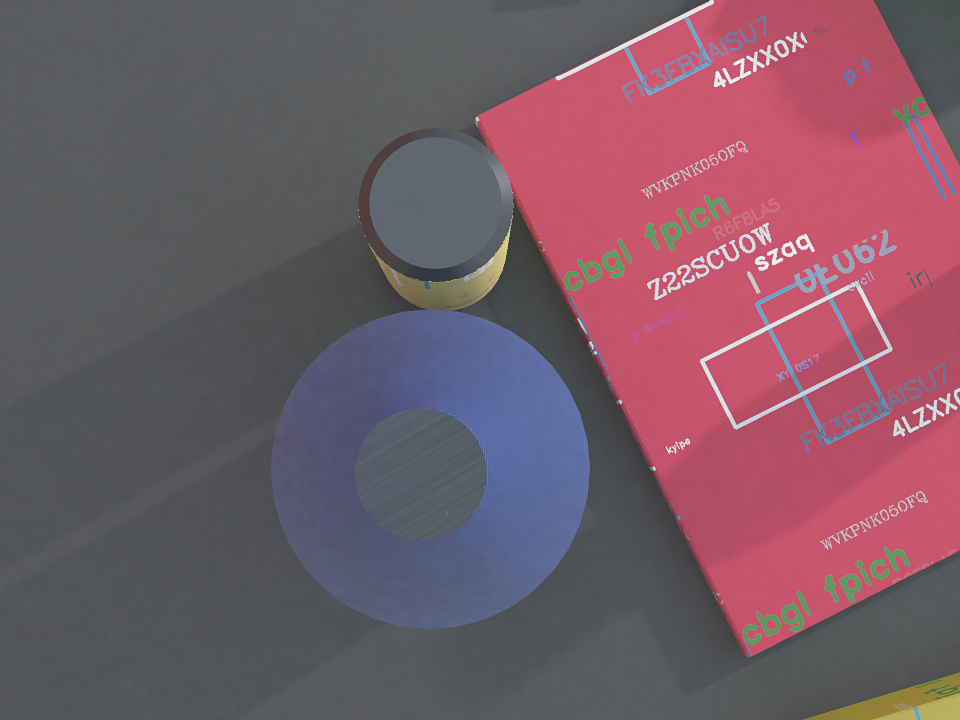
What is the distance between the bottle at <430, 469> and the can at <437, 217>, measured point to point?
around 195 mm

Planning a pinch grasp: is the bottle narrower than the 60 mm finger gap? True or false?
false

